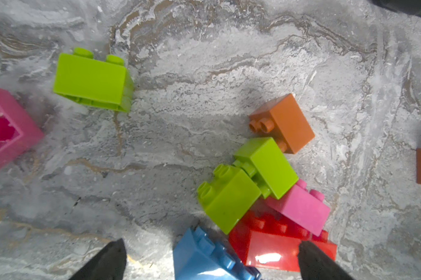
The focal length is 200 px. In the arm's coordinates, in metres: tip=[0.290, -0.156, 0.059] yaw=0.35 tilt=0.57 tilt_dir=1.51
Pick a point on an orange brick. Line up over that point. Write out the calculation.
Orange brick: at (287, 122)
Where the gripper would land: (194, 218)
Gap right in the picture ≈ 0.054 m
Gap up in the picture ≈ 0.062 m
Picture right, in the arm's axes = (cos(yaw), sin(yaw)) = (cos(0.35), sin(0.35)) = (0.939, 0.343)
Picture up, in the arm's axes = (-sin(yaw), cos(yaw)) = (-0.343, 0.939)
Move = gap right * picture right + gap up * picture up = 0.054 * (0.939, 0.343) + 0.062 * (-0.343, 0.939) = (0.029, 0.077) m
Target = tip + move = (0.290, -0.156) + (0.029, 0.077) = (0.319, -0.079) m
Length of the move = sqrt(0.029^2 + 0.077^2) = 0.082 m
Lined up before the move (within 0.02 m)? 0.082 >= 0.02, so no
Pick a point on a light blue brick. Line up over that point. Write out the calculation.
Light blue brick: at (221, 278)
Where the gripper would land: (194, 218)
Gap right in the picture ≈ 0.011 m
Gap up in the picture ≈ -0.023 m
Picture right, in the arm's axes = (cos(yaw), sin(yaw)) = (cos(0.35), sin(0.35)) = (0.939, 0.343)
Picture up, in the arm's axes = (-sin(yaw), cos(yaw)) = (-0.343, 0.939)
Move = gap right * picture right + gap up * picture up = 0.011 * (0.939, 0.343) + (-0.023) * (-0.343, 0.939) = (0.018, -0.018) m
Target = tip + move = (0.290, -0.156) + (0.018, -0.018) = (0.308, -0.174) m
Length of the move = sqrt(0.018^2 + (-0.018)^2) = 0.025 m
Lined up before the move (within 0.02 m)? 0.025 >= 0.02, so no
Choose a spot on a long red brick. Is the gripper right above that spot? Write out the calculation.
Long red brick: at (268, 251)
Where the gripper would land: (194, 218)
Gap right in the picture ≈ 0.041 m
Gap up in the picture ≈ -0.013 m
Picture right, in the arm's axes = (cos(yaw), sin(yaw)) = (cos(0.35), sin(0.35)) = (0.939, 0.343)
Picture up, in the arm's axes = (-sin(yaw), cos(yaw)) = (-0.343, 0.939)
Move = gap right * picture right + gap up * picture up = 0.041 * (0.939, 0.343) + (-0.013) * (-0.343, 0.939) = (0.043, 0.002) m
Target = tip + move = (0.290, -0.156) + (0.043, 0.002) = (0.333, -0.154) m
Length of the move = sqrt(0.043^2 + 0.002^2) = 0.043 m
Lined up (within 0.02 m)? 0.043 >= 0.02, so no
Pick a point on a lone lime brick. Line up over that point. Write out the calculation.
Lone lime brick: at (92, 81)
Where the gripper would land: (194, 218)
Gap right in the picture ≈ -0.058 m
Gap up in the picture ≈ 0.079 m
Picture right, in the arm's axes = (cos(yaw), sin(yaw)) = (cos(0.35), sin(0.35)) = (0.939, 0.343)
Picture up, in the arm's axes = (-sin(yaw), cos(yaw)) = (-0.343, 0.939)
Move = gap right * picture right + gap up * picture up = -0.058 * (0.939, 0.343) + 0.079 * (-0.343, 0.939) = (-0.082, 0.054) m
Target = tip + move = (0.290, -0.156) + (-0.082, 0.054) = (0.208, -0.102) m
Length of the move = sqrt((-0.082)^2 + 0.054^2) = 0.098 m
Lined up before the move (within 0.02 m)? 0.098 >= 0.02, so no
